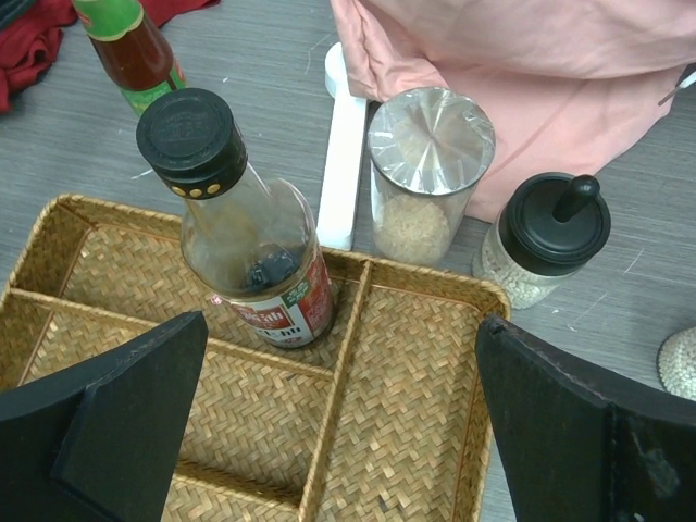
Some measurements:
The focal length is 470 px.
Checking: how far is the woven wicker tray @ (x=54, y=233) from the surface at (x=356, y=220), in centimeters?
The distance from the woven wicker tray @ (x=54, y=233) to the surface at (x=356, y=220) is 24.1 cm.
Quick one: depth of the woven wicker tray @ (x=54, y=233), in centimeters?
The woven wicker tray @ (x=54, y=233) lies at roughly 36.6 cm from the camera.
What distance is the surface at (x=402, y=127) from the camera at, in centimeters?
The z-distance from the camera to the surface at (x=402, y=127) is 25.8 cm.
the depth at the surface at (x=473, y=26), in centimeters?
The range from the camera to the surface at (x=473, y=26) is 31.0 cm.
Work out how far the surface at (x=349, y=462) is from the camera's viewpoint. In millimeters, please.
The estimated depth of the surface at (x=349, y=462) from the camera is 340 mm.
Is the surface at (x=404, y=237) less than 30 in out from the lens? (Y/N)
Y.
